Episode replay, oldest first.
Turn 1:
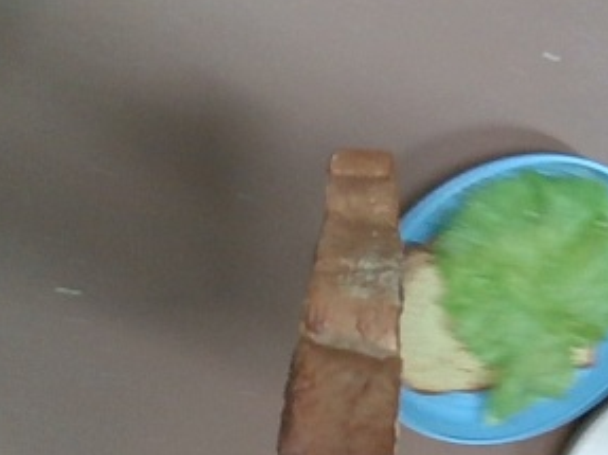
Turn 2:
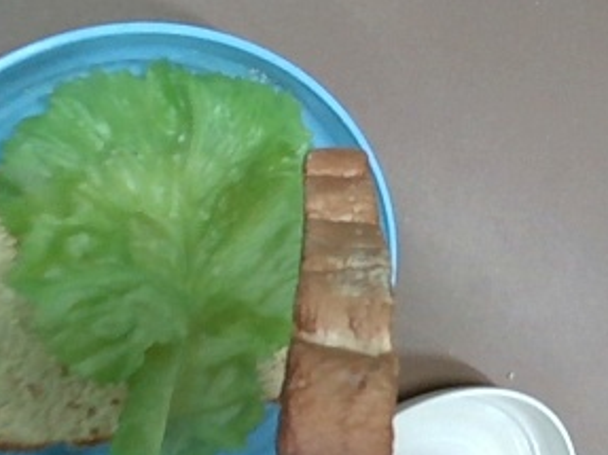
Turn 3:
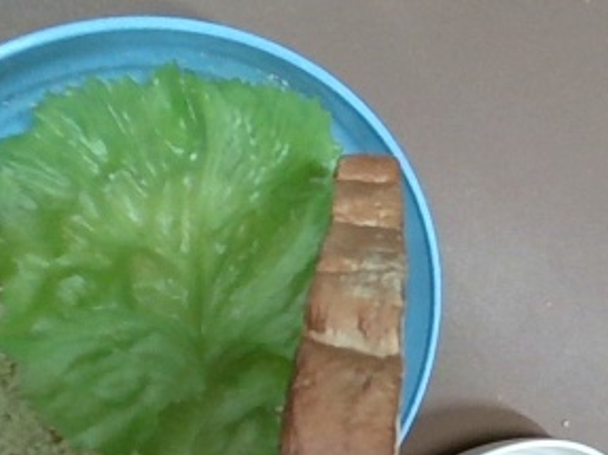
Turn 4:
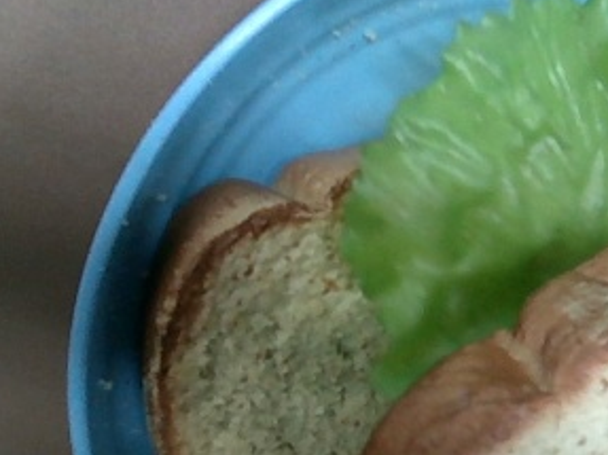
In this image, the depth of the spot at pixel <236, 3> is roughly 17.0 cm.
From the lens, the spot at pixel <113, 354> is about 16.7 cm away.
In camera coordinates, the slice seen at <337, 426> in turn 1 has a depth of 12.0 cm.
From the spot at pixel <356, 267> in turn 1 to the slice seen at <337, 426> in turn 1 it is 3.2 cm.
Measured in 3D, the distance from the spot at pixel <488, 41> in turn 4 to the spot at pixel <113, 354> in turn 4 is 9.4 cm.
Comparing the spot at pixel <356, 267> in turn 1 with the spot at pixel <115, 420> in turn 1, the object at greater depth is the spot at pixel <115, 420> in turn 1.
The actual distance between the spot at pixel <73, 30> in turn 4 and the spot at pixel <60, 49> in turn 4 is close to 0.4 cm.
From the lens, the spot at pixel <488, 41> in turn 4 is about 13.2 cm away.
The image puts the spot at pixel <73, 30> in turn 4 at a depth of 16.4 cm.
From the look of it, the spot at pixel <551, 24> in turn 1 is 43.3 cm from the camera.
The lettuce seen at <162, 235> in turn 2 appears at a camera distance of 25.7 cm.
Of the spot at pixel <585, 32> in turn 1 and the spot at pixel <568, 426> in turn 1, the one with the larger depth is the spot at pixel <568, 426> in turn 1.
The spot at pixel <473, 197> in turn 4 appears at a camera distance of 13.1 cm.
